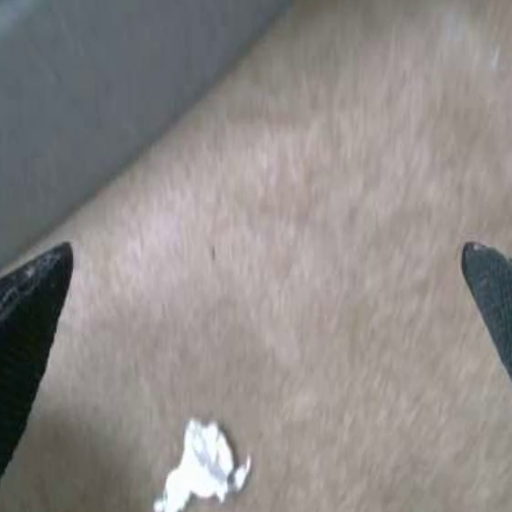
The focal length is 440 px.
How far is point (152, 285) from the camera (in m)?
0.44
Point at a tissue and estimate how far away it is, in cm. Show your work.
Location: (203, 466)
Edges: (177, 464), (239, 490)
Size in the image = √((239 − 177)² + (490 − 464)²) = 67 px
Physical size ≈ 5.7 cm
Distance = focal length × physical size ÷ size in the image = 440 × 5.7 ÷ 67 = 37.4 cm
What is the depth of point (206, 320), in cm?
41.2
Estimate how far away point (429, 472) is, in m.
0.32
